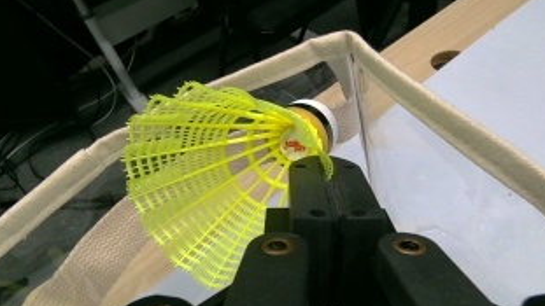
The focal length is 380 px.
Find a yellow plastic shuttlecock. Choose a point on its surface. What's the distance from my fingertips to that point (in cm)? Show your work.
Where the fingertips would meet: pixel (330, 195), depth ≈ 11.2 cm
Yellow plastic shuttlecock: pixel (218, 140), depth ≈ 15.8 cm
Forward = object depth - fingertip depth = 15.8 - 11.2 = 4.6 cm
Right of the fingertips ≈ -4.2 cm
Down from the fingertips ≈ -2.2 cm
Distance = √(forward² + right² + down²) = √(4.6² + (-4.2)² + (-2.2)²) = 6.6 cm
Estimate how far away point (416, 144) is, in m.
0.375
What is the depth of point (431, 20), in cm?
54.0
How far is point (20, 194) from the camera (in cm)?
134.9
